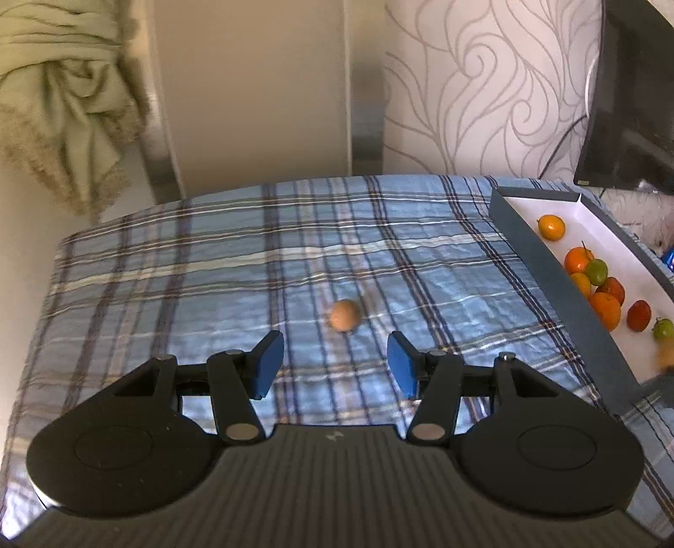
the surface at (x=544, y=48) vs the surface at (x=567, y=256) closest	surface at (x=567, y=256)
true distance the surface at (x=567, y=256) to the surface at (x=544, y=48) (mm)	474
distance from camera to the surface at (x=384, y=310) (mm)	260
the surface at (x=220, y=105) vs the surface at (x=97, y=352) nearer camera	surface at (x=97, y=352)
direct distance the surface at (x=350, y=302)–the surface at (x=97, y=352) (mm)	236
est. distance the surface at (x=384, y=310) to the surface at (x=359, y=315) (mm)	27
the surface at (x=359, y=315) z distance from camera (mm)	244
